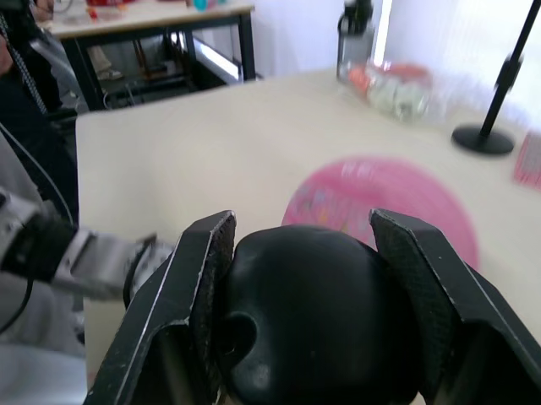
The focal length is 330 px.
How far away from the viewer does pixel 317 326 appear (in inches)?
2.52

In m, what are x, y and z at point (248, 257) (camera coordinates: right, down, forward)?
(-0.005, 0.014, 0.077)

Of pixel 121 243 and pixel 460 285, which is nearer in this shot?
pixel 460 285

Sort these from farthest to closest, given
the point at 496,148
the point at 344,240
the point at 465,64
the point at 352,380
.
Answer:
the point at 465,64
the point at 496,148
the point at 344,240
the point at 352,380

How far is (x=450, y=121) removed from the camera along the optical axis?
68.4 centimetres

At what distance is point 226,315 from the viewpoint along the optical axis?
0.069 m

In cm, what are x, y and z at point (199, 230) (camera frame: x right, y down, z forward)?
(-1.7, 0.7, 7.8)

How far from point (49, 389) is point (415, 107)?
77.6 cm

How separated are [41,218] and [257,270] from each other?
1.054ft

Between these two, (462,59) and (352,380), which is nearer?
(352,380)

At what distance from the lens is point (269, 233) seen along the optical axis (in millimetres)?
83

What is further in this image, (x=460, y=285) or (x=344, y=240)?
(x=344, y=240)

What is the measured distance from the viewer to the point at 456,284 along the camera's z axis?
6.1 centimetres

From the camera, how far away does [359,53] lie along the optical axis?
2.730ft

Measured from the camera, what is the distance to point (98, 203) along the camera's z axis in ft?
1.768

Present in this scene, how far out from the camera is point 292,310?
6.6 centimetres

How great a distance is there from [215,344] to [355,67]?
83.8 cm

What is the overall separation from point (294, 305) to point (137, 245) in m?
0.298

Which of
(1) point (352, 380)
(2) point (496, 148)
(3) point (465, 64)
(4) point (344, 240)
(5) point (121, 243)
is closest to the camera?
(1) point (352, 380)

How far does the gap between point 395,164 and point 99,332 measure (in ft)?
1.150

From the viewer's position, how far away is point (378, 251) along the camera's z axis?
0.093 m

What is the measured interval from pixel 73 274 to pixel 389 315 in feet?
1.056

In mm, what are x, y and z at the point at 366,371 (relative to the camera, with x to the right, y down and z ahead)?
(18, 32, 61)
